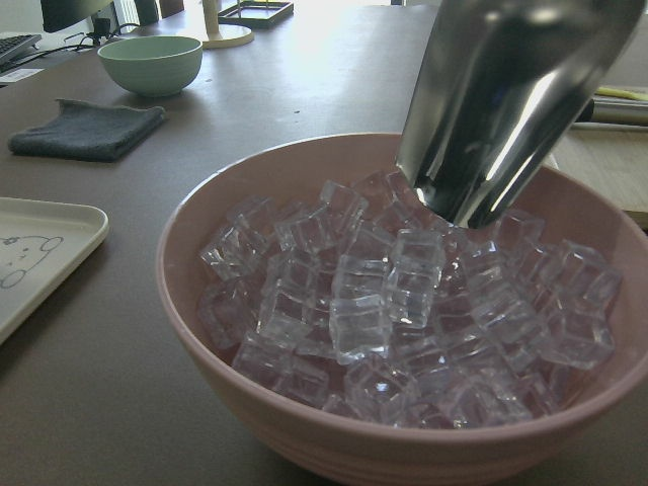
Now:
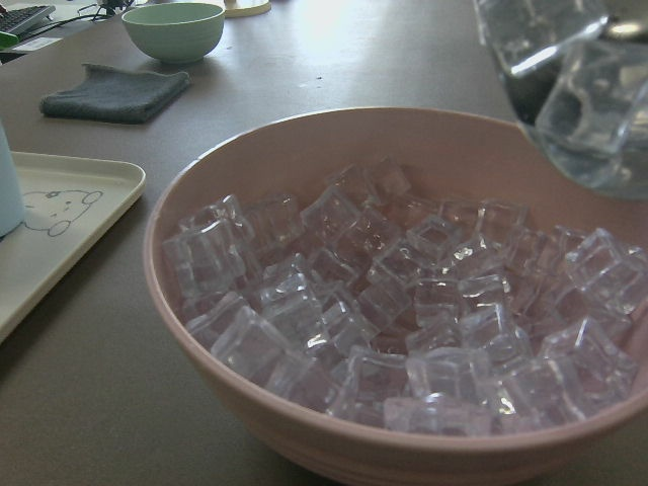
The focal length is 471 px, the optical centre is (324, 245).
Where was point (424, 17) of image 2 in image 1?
[406, 48]
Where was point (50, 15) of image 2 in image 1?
[36, 44]
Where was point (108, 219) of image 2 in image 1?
[64, 269]
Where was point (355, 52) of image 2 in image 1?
[335, 84]
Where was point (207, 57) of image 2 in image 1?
[185, 90]
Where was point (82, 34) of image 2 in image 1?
[63, 66]
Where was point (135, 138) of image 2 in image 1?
[103, 177]
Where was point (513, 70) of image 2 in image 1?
moved
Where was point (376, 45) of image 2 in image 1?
[356, 76]
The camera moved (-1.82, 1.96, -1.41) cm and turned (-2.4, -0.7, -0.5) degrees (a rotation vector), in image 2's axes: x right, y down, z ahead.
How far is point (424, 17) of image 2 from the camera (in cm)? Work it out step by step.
Match in image 1: (406, 48)
Lens distortion: small
With the camera's turn undone = (406, 48) rotated by (2.4, 0.7, 0.5) degrees = (415, 25)
Parallax in x = 415 - 424 = -9 px, too small to triangulate
Depth by eye ≈ 82.9 cm
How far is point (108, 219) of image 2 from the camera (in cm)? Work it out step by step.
Match in image 1: (64, 269)
Lens distortion: small
With the camera's turn undone = (64, 269) rotated by (2.4, 0.7, 0.5) degrees = (72, 247)
Parallax in x = 72 - 108 = -36 px
Pixels from centre = 72 - 324 = -252 px
Depth = (focal length × move right - pixels from centre × move ahead) / parallax = (471 × (-1.82) - (-252) × (-1.41)) / (-36) = (-857.22 - 355.32) / (-36) = -1212.54 / (-36) = 33.7 cm
